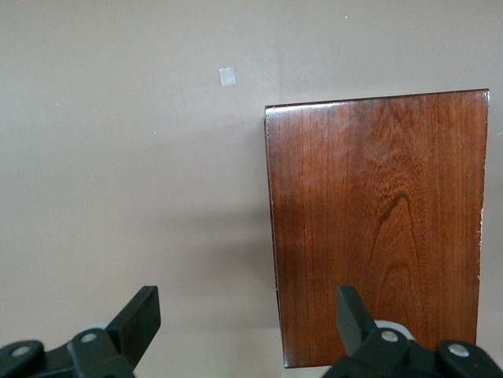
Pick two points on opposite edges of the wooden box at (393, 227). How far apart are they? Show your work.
True size ≈ 25.5 cm
Edge pixels: (272, 237), (481, 221)
Apparent size = √((481 − 272)² + (237 − 221)²) = 210 px
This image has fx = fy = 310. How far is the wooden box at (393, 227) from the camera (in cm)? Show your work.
Distance = focal length × true size ÷ apparent size = 310 × 25.5 ÷ 210 = 37.6 cm
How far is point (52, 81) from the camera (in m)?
0.540
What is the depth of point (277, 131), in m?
0.350
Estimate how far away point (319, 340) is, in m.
0.398
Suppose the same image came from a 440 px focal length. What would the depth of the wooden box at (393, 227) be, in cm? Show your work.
Distance = focal length × true size ÷ apparent size = 440 × 25.5 ÷ 210 = 53.4 cm
